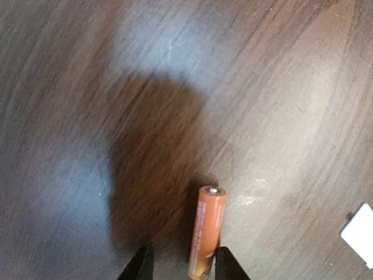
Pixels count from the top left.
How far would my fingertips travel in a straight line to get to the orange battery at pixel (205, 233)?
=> 0.7 in
